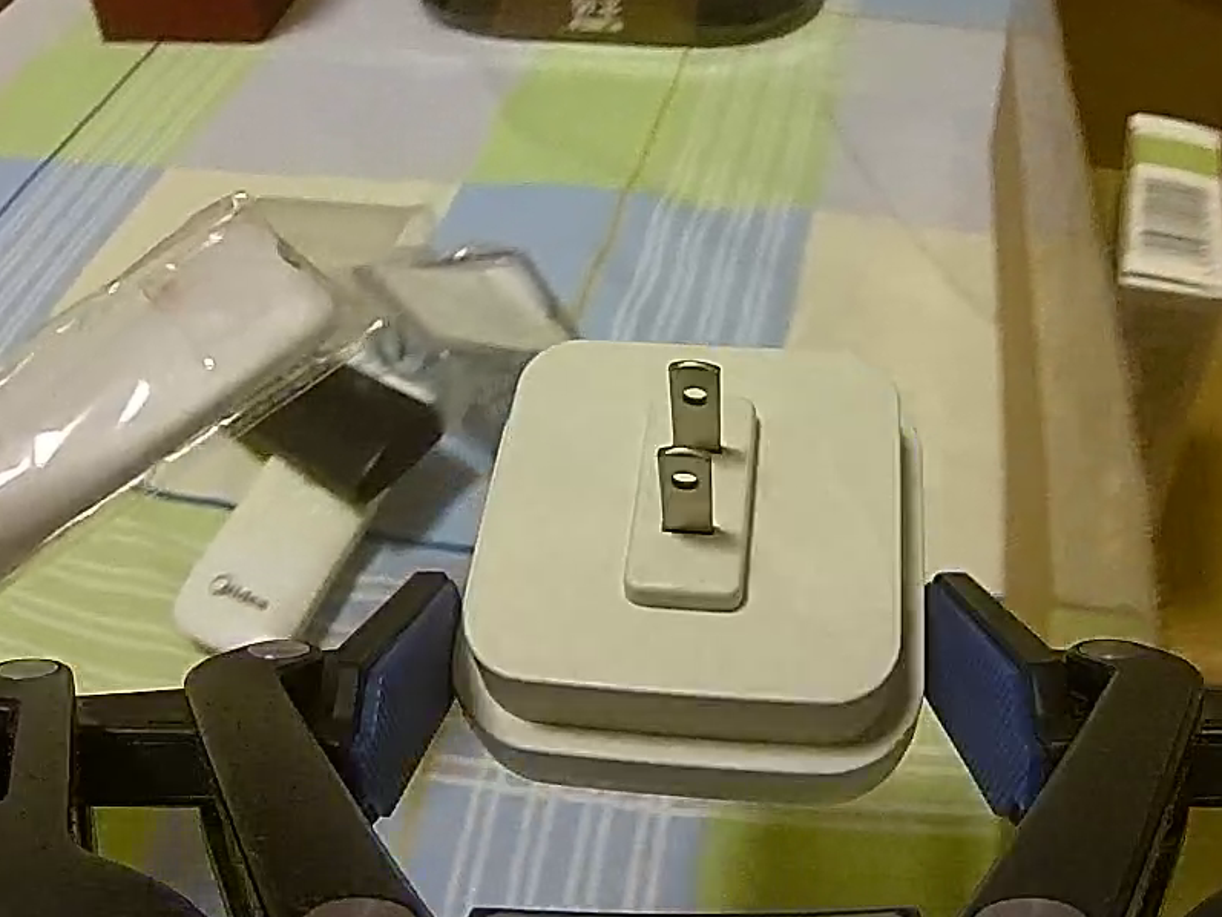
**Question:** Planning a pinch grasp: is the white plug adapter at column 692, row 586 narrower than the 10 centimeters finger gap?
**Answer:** yep

